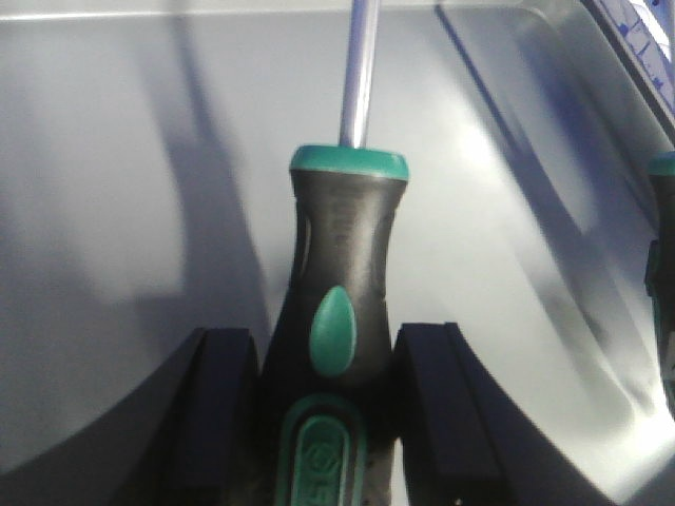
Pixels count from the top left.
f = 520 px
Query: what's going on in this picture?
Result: a dark gripper is at a black and green screwdriver over a shiny grey metal tray, with part of a similar dark and green handle at the right edge.
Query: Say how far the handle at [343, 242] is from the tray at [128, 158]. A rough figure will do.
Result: 3 inches
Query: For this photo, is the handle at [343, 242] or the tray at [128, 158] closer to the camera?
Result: the handle
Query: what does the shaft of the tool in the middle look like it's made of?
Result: shiny metal
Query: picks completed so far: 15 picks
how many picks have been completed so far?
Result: 15 picks
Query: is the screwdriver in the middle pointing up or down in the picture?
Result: its shaft points up, toward the top of the picture.
